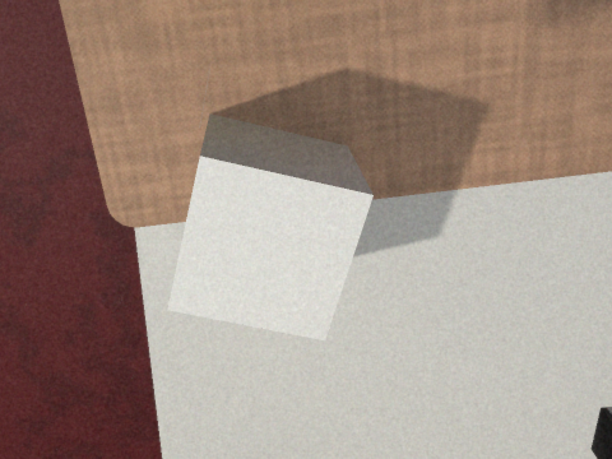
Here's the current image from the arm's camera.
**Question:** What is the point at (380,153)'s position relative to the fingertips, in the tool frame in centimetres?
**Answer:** 4 centimeters to the right; 0 centimeters up; 17 centimeters forward

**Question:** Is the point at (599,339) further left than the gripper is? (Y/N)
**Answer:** N

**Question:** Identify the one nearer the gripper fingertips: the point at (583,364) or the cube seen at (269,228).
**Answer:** The cube seen at (269,228)

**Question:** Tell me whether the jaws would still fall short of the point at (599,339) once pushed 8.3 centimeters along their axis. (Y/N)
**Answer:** Y

